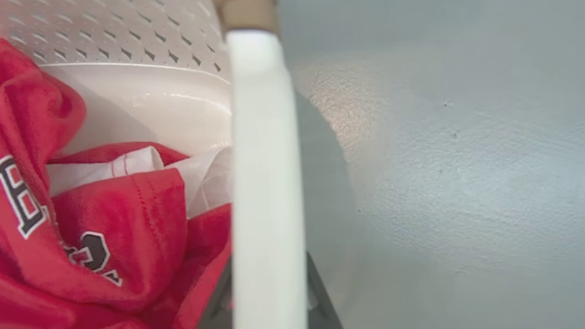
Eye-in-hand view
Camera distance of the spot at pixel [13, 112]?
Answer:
Roughly 140 mm from the viewpoint.
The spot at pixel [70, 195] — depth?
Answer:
152 mm, roughly.
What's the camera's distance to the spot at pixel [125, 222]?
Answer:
Close to 150 mm.
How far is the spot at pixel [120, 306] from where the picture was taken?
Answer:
Around 144 mm.
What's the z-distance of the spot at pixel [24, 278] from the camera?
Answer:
Roughly 128 mm from the viewpoint.
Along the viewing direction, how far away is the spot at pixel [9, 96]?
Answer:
141 mm, roughly.
